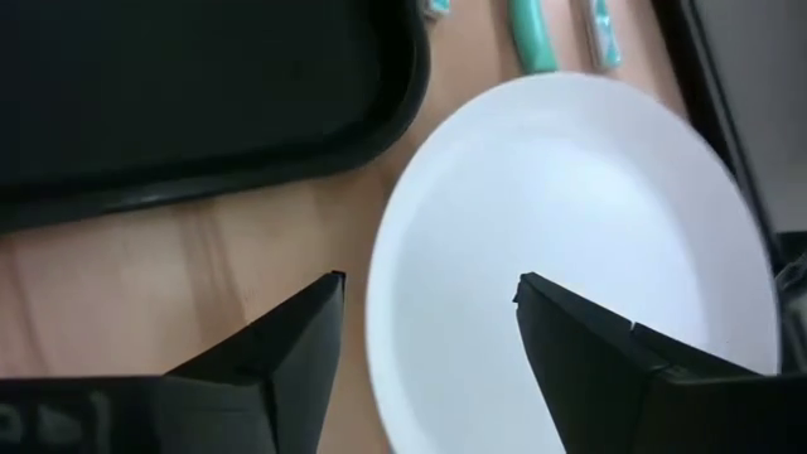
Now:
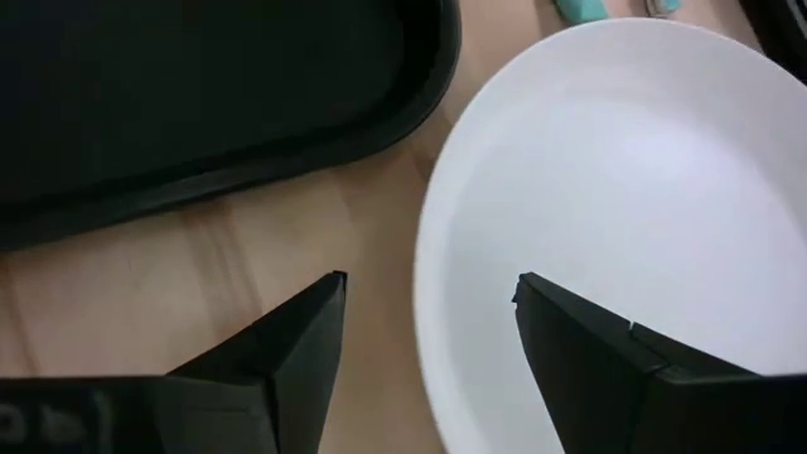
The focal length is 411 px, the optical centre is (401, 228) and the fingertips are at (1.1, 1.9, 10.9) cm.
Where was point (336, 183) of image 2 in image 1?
[310, 191]
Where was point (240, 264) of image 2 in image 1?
[222, 255]
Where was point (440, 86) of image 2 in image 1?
[408, 116]
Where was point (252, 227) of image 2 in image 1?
[236, 224]
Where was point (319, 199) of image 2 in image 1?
[295, 204]
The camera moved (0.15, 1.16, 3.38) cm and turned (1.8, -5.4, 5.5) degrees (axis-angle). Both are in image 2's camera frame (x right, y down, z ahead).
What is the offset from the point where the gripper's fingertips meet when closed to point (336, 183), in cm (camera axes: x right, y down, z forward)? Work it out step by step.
Match in image 1: (310, 191)
Lens distortion: small
Without the rotation = (310, 191) rotated by (-1.8, 5.4, -5.5) degrees = (348, 211)
Disparity in y = 211 - 183 = 28 px
Pixels from centre = 211 - 228 = -17 px
Depth = (focal length × move down - pixels from centre × move ahead) / disparity = (411 × 1.16 - (-17) × 3.38) / 28 = (476.76 - (-57.46)) / 28 = 534.22 / 28 = 19.1 cm
Right of the camera = (x - centre x) × depth / focal length = (336 - 401) × 19.1 / 411 = -3.0 cm
Down from the camera = (y - centre y) × depth / focal length = (183 - 228) × 19.1 / 411 = -2.1 cm
Offset = (right, down, depth) - fingertips = (-3.0, -2.1, 19.1) - (1.1, 1.9, 10.9) = (-4.1, -4.0, 8.2) cm
Would the fingertips close on that exact spot? no
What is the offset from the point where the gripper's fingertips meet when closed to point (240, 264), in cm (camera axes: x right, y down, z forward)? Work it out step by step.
Match in image 1: (222, 255)
Lens distortion: small
Without the rotation = (222, 255) rotated by (-1.8, 5.4, -5.5) degrees = (270, 282)
Disparity in x = 270 - 240 = 30 px
Pixels from centre = 270 - 401 = -131 px
Depth = (focal length × move right - pixels from centre × move ahead) / disparity = (411 × 0.15 - (-131) × 3.38) / 30 = (61.65 - (-442.78)) / 30 = 504.43 / 30 = 16.8 cm
Right of the camera = (x - centre x) × depth / focal length = (240 - 401) × 16.8 / 411 = -6.6 cm
Down from the camera = (y - centre y) × depth / focal length = (264 - 228) × 16.8 / 411 = 1.5 cm
Offset = (right, down, depth) - fingertips = (-6.6, 1.5, 16.8) - (1.1, 1.9, 10.9) = (-7.7, -0.4, 5.9) cm
Would the fingertips close on that exact spot? no
